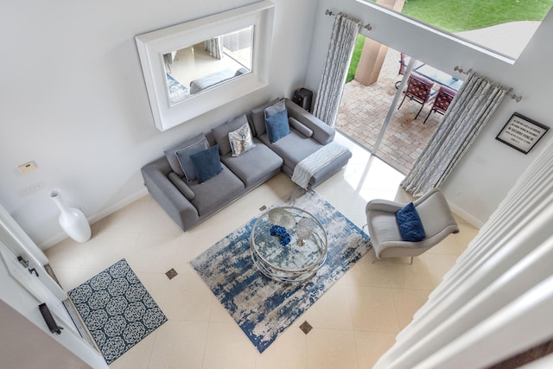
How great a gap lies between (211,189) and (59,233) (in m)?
2.09

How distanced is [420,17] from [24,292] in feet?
17.6

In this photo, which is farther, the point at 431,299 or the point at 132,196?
the point at 132,196

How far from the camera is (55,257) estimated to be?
4.34 meters

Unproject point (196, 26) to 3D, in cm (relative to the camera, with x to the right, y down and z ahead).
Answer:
(-97, -192, 402)

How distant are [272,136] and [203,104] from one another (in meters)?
1.31

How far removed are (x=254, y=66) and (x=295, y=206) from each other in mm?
2361

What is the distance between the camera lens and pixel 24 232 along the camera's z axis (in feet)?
12.9

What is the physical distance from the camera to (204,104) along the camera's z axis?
16.2 ft

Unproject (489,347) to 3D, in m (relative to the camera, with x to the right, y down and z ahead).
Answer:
(0.32, 0.25, 0.50)

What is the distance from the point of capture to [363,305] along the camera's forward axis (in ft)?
13.9

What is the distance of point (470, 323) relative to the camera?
0.66 meters

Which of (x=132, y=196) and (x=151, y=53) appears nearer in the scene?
(x=151, y=53)

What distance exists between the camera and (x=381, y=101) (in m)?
7.03

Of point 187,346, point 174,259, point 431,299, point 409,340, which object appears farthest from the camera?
point 174,259

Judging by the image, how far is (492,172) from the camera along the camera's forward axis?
4.71 m

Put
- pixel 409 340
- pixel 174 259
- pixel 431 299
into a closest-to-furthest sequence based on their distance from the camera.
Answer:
pixel 409 340
pixel 431 299
pixel 174 259

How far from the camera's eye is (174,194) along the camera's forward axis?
14.7ft

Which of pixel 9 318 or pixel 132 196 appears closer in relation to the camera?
pixel 9 318

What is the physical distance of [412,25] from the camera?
14.9ft

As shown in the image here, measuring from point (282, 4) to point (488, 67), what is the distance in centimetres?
296

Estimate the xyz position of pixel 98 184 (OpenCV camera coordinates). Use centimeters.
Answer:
(-241, 0, 448)

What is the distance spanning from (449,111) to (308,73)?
276 centimetres
